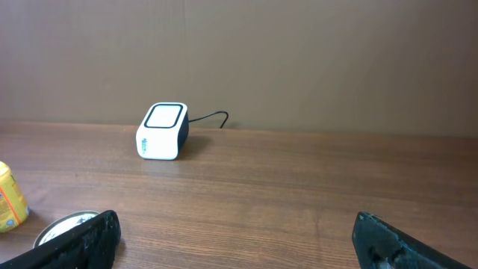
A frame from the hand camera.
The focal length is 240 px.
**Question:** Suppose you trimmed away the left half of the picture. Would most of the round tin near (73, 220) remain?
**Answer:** no

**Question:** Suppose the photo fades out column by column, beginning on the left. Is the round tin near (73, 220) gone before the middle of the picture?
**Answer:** yes

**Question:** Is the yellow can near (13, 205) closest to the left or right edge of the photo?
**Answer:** left

